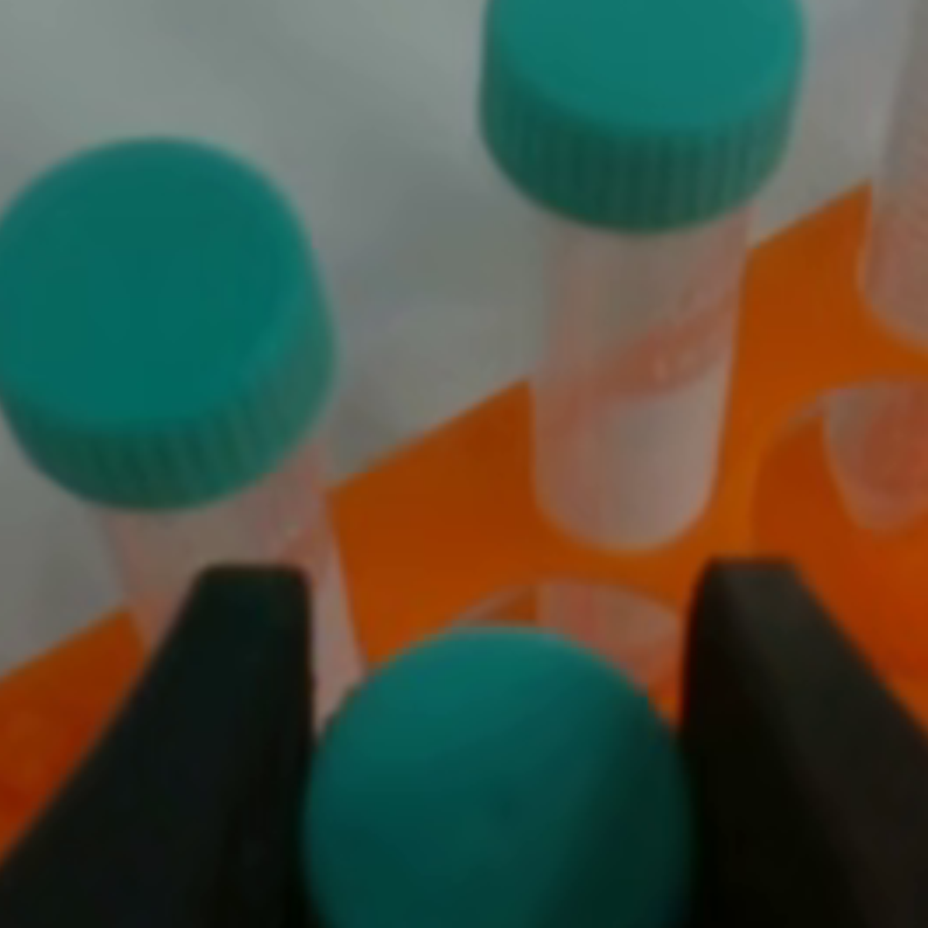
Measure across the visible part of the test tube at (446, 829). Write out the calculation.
Real span ≈ 1.9 cm
Opposite edges: (302, 829), (691, 829)
Span in the image = 691 - 302 = 389 px
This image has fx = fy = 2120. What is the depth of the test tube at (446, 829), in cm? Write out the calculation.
Distance from the camera = focal length × real span / span in the image = 2120 × 1.9 / 389 = 10.4 cm
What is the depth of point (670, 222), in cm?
13.2
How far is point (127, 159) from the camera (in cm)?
13.1
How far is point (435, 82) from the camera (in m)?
0.280
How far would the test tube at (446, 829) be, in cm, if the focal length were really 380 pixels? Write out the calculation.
Distance from the camera = focal length × real span / span in the image = 380 × 1.9 / 389 = 1.9 cm
